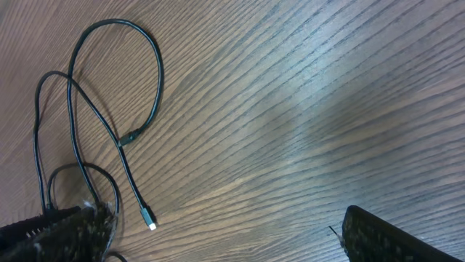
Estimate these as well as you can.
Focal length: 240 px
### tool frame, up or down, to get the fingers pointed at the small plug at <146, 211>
down

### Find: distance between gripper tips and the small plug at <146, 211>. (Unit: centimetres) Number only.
24.3

